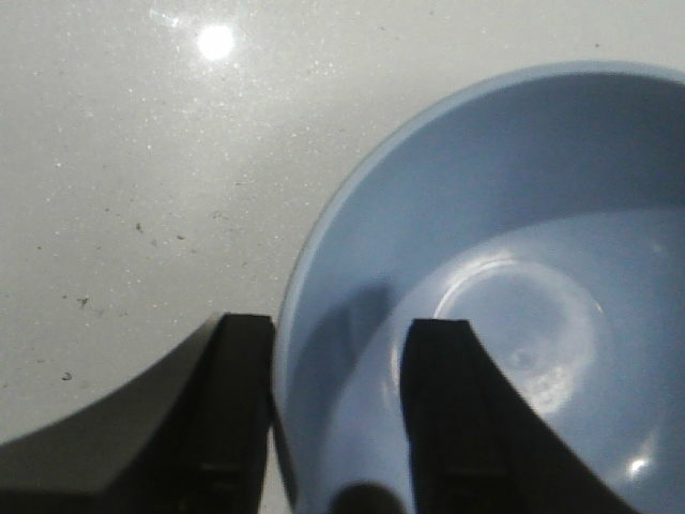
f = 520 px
The surface at [562, 65] is at a depth of 4.6 inches.
The surface at [335, 55] appears at a camera distance of 6.8 inches.
From the viewpoint of this photo, the surface at [474, 408] is 3.4 inches away.
The real-world distance between the surface at [258, 389] and the surface at [335, 55] is approximately 4.7 inches.
